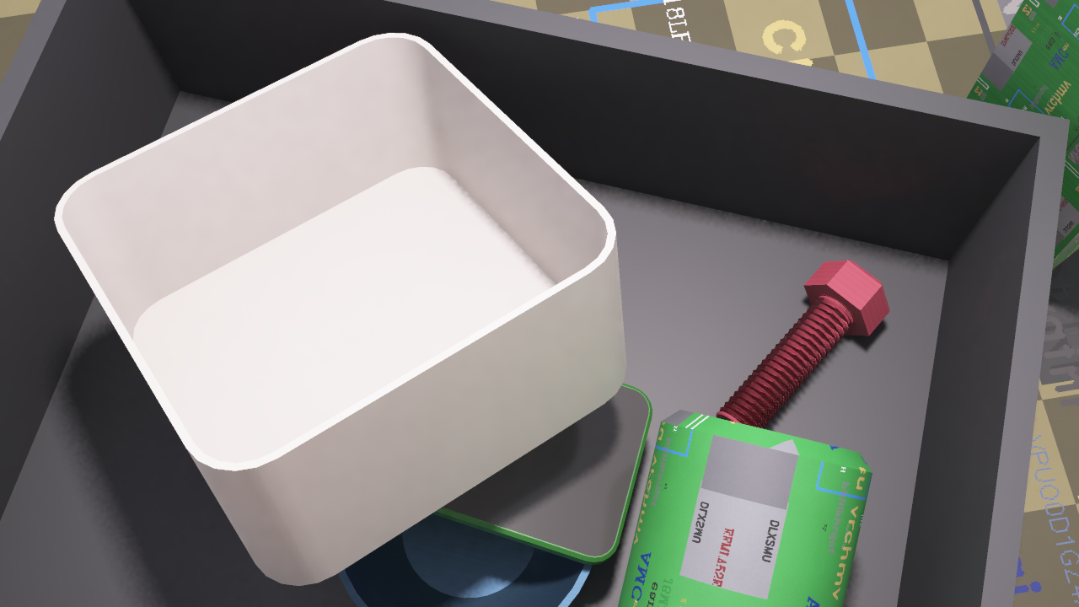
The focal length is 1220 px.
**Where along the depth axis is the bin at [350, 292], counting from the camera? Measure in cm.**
Looks like 49.2 cm.

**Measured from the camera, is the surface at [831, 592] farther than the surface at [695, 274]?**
no

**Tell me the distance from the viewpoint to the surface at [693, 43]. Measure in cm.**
The surface at [693, 43] sits about 47.2 cm away.

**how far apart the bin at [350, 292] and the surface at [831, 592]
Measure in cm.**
21.8 cm or so.

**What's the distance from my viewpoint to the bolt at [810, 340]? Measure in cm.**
Maybe 52.5 cm.

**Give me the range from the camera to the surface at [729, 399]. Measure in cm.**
It's roughly 52.4 cm from the lens.

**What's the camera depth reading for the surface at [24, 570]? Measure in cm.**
Roughly 52.0 cm from the viewpoint.

